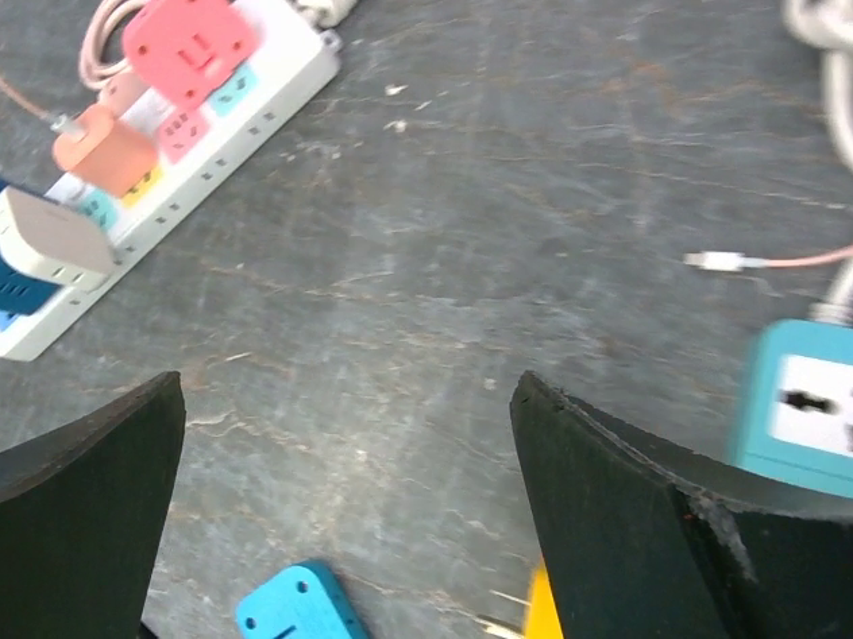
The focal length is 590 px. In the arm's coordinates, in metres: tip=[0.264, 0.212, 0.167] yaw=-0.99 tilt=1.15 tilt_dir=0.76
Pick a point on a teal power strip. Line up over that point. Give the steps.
Teal power strip: pixel (830, 409)
Spot straight below the gripper: (469, 417)
Gap right in the picture ≈ 0.141 m
Gap up in the picture ≈ -0.003 m
Picture right, in the arm's axes = (cos(yaw), sin(yaw)) = (cos(-0.99), sin(-0.99)) = (0.549, -0.836)
Picture up, in the arm's axes = (-sin(yaw), cos(yaw)) = (0.836, 0.549)
Move = gap right × picture right + gap up × picture up = 0.141 × (0.549, -0.836) + (-0.003) × (0.836, 0.549) = (0.075, -0.120) m
Goal = tip + move = (0.264, 0.212) + (0.075, -0.120) = (0.339, 0.092) m
Length of the move = √(0.075² + (-0.120)²) = 0.142 m
Lined up before the move (within 0.02 m)? 0.142 ≥ 0.02, so no
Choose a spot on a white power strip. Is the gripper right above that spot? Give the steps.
White power strip: pixel (290, 66)
Spot straight below the gripper: (469, 417)
Gap right in the picture ≈ -0.089 m
Gap up in the picture ≈ 0.204 m
Picture right, in the arm's axes = (cos(yaw), sin(yaw)) = (cos(-0.99), sin(-0.99)) = (0.549, -0.836)
Picture up, in the arm's axes = (-sin(yaw), cos(yaw)) = (0.836, 0.549)
Move = gap right × picture right + gap up × picture up = -0.089 × (0.549, -0.836) + 0.204 × (0.836, 0.549) = (0.122, 0.186) m
Goal = tip + move = (0.264, 0.212) + (0.122, 0.186) = (0.386, 0.398) m
Length of the move = √(0.122² + 0.186²) = 0.222 m
Lined up (within 0.02 m)? 0.222 ≥ 0.02, so no
